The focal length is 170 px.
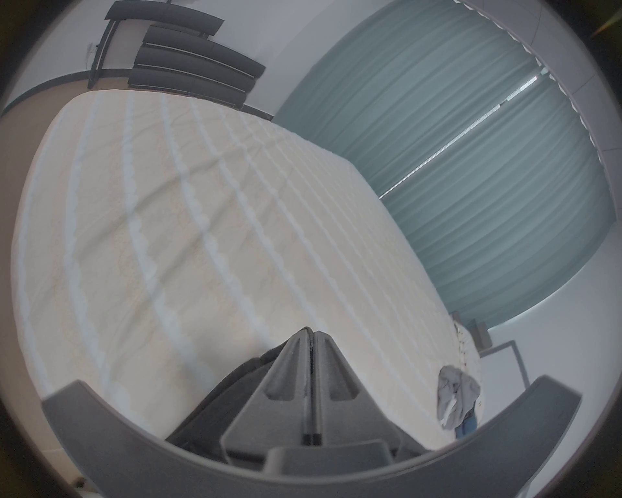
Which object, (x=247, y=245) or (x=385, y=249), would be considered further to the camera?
(x=385, y=249)

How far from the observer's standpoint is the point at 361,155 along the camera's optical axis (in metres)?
1.39

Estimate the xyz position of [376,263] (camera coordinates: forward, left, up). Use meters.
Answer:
(0.467, -0.192, -0.043)

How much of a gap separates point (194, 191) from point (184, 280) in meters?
0.12

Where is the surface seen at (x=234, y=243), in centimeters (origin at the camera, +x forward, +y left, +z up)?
(20.4, 9.6, 0.7)

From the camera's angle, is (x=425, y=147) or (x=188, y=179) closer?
(x=188, y=179)

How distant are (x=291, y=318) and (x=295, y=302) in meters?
0.02

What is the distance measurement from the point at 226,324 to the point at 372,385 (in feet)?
0.83

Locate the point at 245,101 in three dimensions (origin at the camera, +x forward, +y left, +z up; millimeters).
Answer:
(1387, 693, 1595)

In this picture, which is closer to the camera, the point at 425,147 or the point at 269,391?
the point at 269,391

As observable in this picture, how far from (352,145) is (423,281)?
131.4 cm

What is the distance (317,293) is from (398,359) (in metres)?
0.26

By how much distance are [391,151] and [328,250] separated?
1.41 metres

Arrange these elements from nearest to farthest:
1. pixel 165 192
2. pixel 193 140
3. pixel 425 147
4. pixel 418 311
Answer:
pixel 165 192 → pixel 193 140 → pixel 418 311 → pixel 425 147

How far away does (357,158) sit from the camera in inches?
55.86

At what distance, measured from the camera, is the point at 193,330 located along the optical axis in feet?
0.42

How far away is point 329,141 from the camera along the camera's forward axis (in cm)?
151.6

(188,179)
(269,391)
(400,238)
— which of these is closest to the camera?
(269,391)

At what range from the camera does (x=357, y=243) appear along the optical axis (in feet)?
1.48

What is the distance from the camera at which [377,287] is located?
402mm

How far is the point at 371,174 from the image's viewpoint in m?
1.40

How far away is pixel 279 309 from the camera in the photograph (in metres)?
0.20

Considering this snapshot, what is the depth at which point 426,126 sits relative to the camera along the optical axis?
3.300 ft
